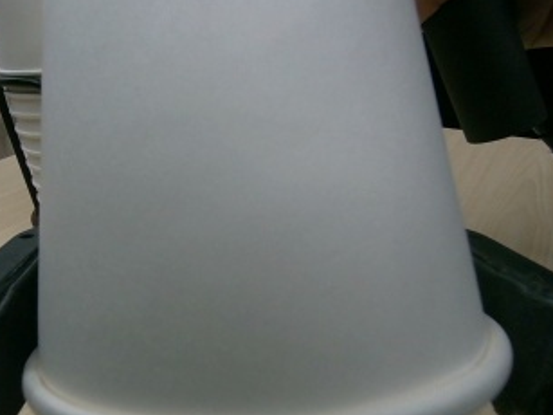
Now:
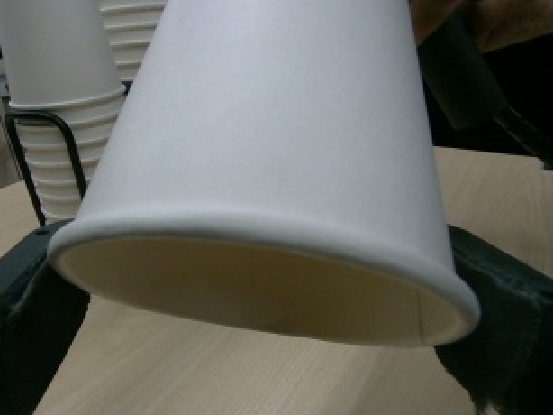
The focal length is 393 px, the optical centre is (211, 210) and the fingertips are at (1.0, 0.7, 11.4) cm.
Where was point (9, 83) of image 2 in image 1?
out of view
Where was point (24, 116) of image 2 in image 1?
[12, 82]
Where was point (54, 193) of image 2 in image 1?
[45, 165]
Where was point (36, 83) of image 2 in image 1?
[26, 48]
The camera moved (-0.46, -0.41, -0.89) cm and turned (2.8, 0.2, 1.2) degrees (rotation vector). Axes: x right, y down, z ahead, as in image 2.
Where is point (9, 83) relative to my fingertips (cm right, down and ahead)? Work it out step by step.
In image 1: out of view, so can't triangulate
Depth ~ 27.4 cm
Right of the camera = (x - centre x) * depth / focal length = (9 - 211) * 27.4 / 393 = -14.1 cm
Down from the camera = (y - centre y) * depth / focal length = (83 - 210) * 27.4 / 393 = -8.9 cm
From the fingertips = (right, down, depth) - fingertips = (-14.1, -8.9, 27.4) - (1.0, 0.7, 11.4) = (-15.1, -9.6, 16.0) cm
Between the fingers? no
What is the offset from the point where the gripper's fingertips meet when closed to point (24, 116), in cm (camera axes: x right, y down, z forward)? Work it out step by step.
In image 1: (12, 82)
Lens distortion: small
Corrected for the turn = (12, 82) rotated by (-2.8, -0.2, -1.2) degrees = (11, 107)
Parallax in x = 11 - 24 = -13 px
Pixels from centre = 11 - 211 = -200 px
Depth = (focal length * move right - pixels from centre * move ahead) / parallax = (393 * (-0.46) - (-200) * (-0.89)) / (-13) = (-180.78 - 178) / (-13) = -358.78 / (-13) = 27.6 cm
Right of the camera = (x - centre x) * depth / focal length = (24 - 211) * 27.6 / 393 = -13.1 cm
Down from the camera = (y - centre y) * depth / focal length = (116 - 210) * 27.6 / 393 = -6.6 cm
From the fingertips = (right, down, depth) - fingertips = (-13.1, -6.6, 27.6) - (1.0, 0.7, 11.4) = (-14.1, -7.3, 16.2) cm
Between the fingers? no
